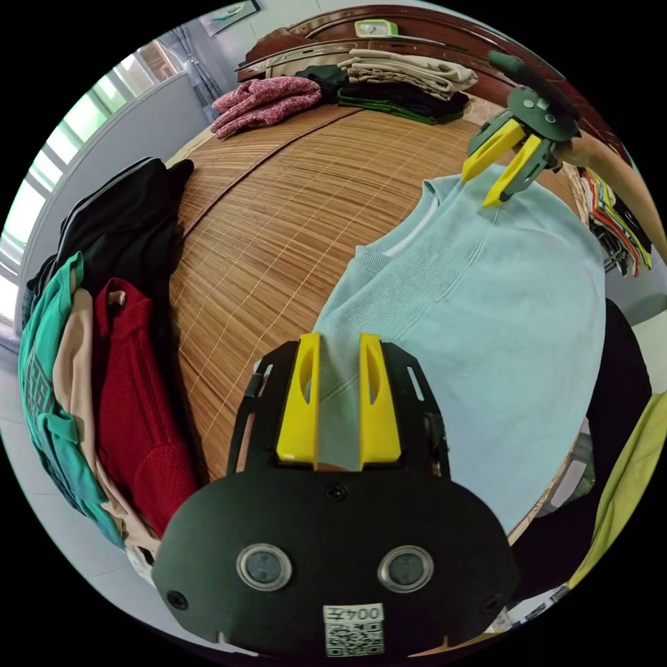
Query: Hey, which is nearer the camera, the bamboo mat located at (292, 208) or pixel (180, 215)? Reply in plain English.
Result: For the bamboo mat located at (292, 208) versus pixel (180, 215), closer to the camera is the bamboo mat located at (292, 208).
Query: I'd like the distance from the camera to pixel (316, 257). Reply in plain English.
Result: Seen from the camera, pixel (316, 257) lies at a depth of 0.243 metres.
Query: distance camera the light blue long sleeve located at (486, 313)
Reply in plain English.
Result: In camera coordinates, the light blue long sleeve located at (486, 313) has a depth of 0.177 metres.
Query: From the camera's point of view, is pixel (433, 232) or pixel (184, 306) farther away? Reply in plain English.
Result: As for pixel (184, 306) and pixel (433, 232), the farther away is pixel (184, 306).
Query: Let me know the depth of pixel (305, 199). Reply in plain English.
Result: The depth of pixel (305, 199) is 0.269 metres.
